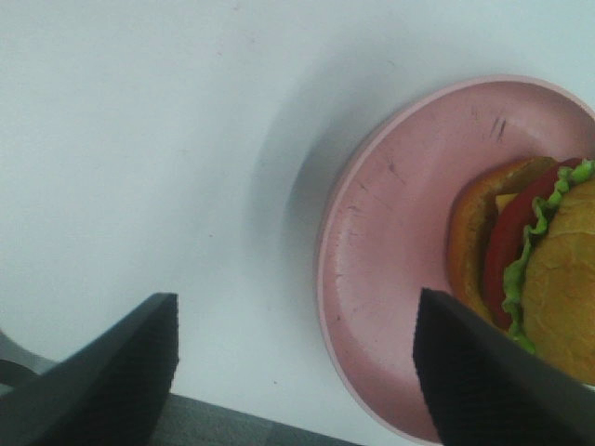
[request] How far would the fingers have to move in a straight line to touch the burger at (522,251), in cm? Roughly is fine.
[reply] 15
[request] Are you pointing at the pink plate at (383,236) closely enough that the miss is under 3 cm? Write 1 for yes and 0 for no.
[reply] 0
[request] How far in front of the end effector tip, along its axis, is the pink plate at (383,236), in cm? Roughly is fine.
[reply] 14
